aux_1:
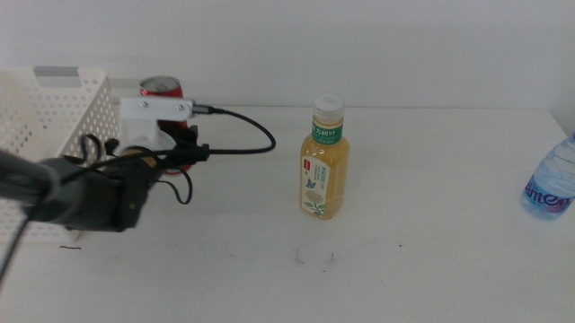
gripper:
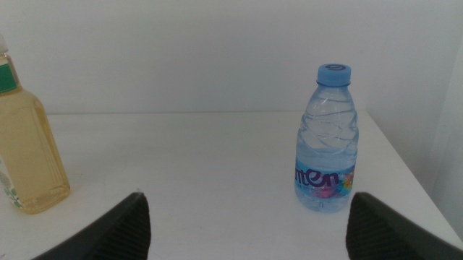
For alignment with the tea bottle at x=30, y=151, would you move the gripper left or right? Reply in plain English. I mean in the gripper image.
Left, that's it.
